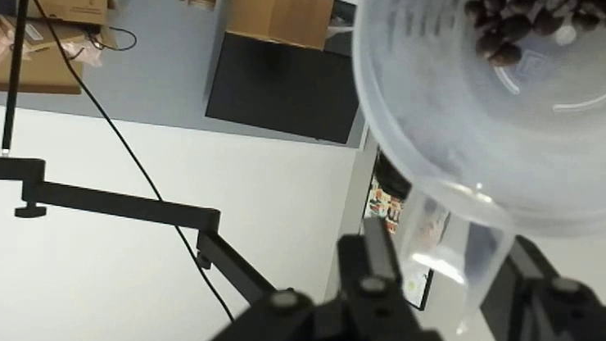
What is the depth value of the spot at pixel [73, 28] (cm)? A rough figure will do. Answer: 179cm from the camera.
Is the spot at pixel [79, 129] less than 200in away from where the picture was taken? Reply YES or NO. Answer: YES
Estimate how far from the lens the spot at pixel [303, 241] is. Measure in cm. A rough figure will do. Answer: About 302cm from the camera.
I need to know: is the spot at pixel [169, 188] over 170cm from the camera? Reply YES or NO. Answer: YES
